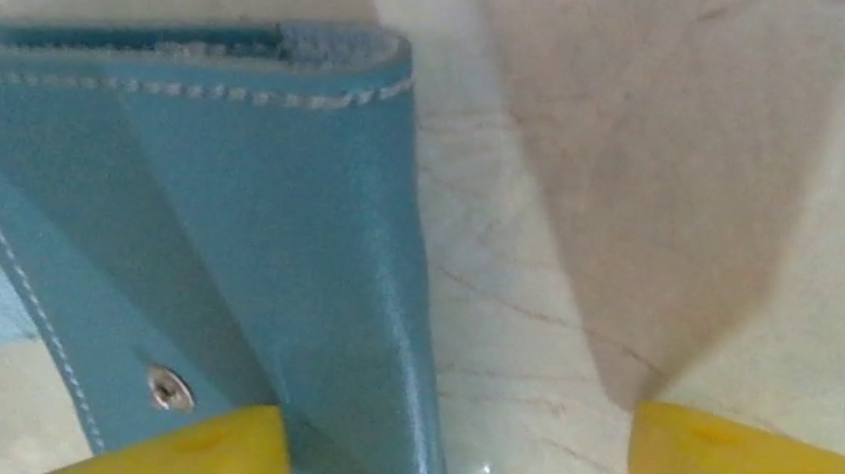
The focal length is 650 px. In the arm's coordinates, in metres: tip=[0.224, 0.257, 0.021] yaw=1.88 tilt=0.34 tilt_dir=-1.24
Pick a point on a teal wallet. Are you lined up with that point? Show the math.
Teal wallet: pixel (191, 193)
Spot straight below the gripper: (455, 438)
Error right in the picture ≈ -0.031 m
Error up in the picture ≈ 0.038 m
Picture right, in the arm's axes = (cos(yaw), sin(yaw)) = (cos(1.88), sin(1.88)) = (-0.304, 0.953)
Picture up, in the arm's axes = (-sin(yaw), cos(yaw)) = (-0.953, -0.304)
Move = error right · picture right + error up · picture up = -0.031 · (-0.304, 0.953) + 0.038 · (-0.953, -0.304) = (-0.027, -0.041) m
New position = tip + move = (0.224, 0.257) + (-0.027, -0.041) = (0.197, 0.216) m
Length of the move = √((-0.027)² + (-0.041)²) = 0.049 m
Lined up (within 0.02 m)? 0.049 ≥ 0.02, so no
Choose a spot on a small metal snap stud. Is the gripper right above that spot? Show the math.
Small metal snap stud: pixel (173, 397)
Spot straight below the gripper: (455, 438)
Error right in the picture ≈ -0.044 m
Error up in the picture ≈ -0.001 m
Picture right, in the arm's axes = (cos(yaw), sin(yaw)) = (cos(1.88), sin(1.88)) = (-0.304, 0.953)
Picture up, in the arm's axes = (-sin(yaw), cos(yaw)) = (-0.953, -0.304)
Move = error right · picture right + error up · picture up = -0.044 · (-0.304, 0.953) + (-0.001) · (-0.953, -0.304) = (0.014, -0.042) m
New position = tip + move = (0.224, 0.257) + (0.014, -0.042) = (0.238, 0.215) m
Length of the move = √(0.014² + (-0.042)²) = 0.044 m
Lined up (within 0.02 m)? 0.044 ≥ 0.02, so no
